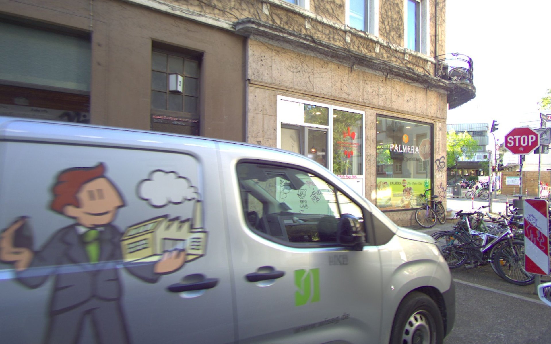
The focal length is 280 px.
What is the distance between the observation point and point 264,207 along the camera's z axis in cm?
333

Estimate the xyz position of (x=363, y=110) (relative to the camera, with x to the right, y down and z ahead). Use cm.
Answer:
(239, -172, 789)

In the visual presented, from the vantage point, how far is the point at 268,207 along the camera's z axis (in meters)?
3.34

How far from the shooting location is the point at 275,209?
3395 mm

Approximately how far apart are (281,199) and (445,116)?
9.41 meters

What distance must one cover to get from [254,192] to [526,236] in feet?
13.0

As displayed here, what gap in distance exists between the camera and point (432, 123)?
31.5 ft

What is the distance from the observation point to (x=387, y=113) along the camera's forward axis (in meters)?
8.44

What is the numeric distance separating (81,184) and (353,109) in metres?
7.33

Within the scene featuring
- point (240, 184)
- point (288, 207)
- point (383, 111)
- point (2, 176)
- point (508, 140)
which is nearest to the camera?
point (2, 176)

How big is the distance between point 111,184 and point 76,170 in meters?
0.20

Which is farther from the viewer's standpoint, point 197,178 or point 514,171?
point 514,171

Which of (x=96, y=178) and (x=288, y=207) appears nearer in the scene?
(x=96, y=178)

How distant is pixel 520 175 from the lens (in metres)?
30.2

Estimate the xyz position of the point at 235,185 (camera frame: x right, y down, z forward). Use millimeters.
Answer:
(-235, 63, 1592)

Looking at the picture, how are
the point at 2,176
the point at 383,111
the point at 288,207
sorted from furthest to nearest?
the point at 383,111 → the point at 288,207 → the point at 2,176

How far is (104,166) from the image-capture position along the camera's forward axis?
43.9 inches

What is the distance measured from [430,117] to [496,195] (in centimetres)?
2355

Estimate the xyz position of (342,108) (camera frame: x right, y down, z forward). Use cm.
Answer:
(174, -167, 753)

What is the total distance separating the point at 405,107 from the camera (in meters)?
8.82

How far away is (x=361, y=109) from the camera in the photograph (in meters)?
7.89

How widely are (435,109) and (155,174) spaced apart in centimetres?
1043
